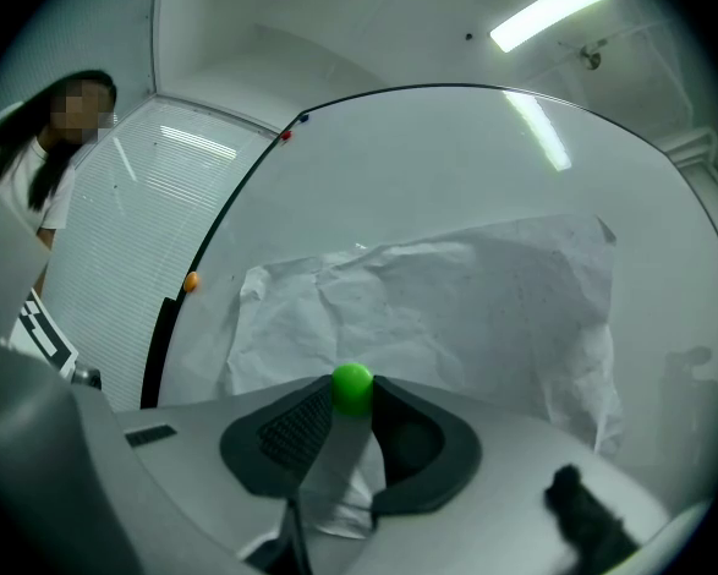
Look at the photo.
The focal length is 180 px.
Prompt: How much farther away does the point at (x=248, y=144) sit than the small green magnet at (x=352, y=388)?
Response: 832 mm.

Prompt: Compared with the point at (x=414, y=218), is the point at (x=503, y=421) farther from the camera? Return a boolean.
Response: False

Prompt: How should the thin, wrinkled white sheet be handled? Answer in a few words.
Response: Gently, to avoid tearing it.

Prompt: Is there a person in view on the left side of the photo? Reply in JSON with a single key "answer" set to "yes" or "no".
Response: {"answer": "yes"}

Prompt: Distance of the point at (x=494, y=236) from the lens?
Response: 110 mm.

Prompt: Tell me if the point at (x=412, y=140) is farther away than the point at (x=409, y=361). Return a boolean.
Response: True

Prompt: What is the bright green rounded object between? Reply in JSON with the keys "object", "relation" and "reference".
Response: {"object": "bright green rounded object", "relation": "between", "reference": "the tips of the black gripper fingers"}

